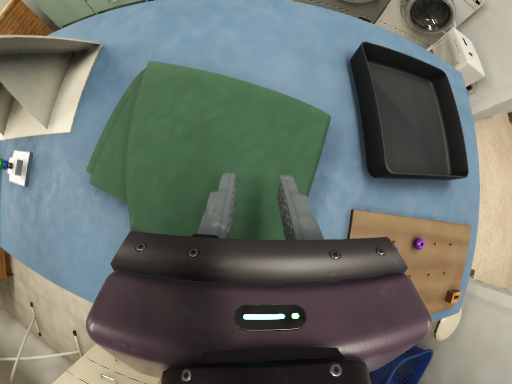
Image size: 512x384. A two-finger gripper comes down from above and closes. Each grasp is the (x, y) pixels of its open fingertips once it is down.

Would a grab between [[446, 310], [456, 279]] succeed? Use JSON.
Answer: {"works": true}

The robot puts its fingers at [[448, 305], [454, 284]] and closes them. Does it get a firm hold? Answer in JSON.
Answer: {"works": true}

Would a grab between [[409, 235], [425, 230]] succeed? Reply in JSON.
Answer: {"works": false, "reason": "slips"}

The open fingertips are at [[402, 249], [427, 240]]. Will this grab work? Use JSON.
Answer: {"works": true}

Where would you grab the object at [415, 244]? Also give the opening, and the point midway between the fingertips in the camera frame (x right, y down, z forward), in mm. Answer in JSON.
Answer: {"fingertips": [[412, 255], [418, 231]], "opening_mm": 39, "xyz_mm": [252, 81, 263]}

